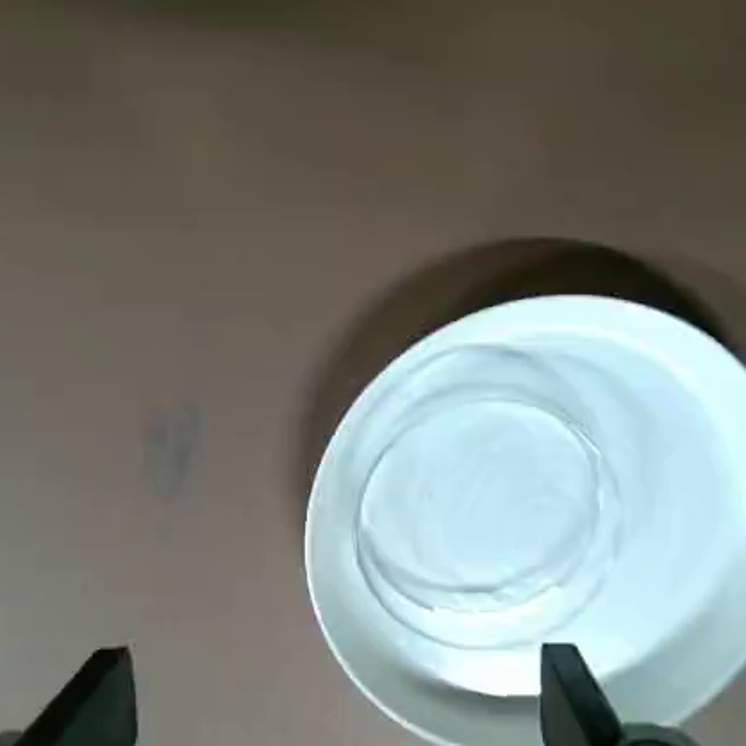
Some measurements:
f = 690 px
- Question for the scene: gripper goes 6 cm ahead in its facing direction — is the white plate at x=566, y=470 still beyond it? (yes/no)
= yes
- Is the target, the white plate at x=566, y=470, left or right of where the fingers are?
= right
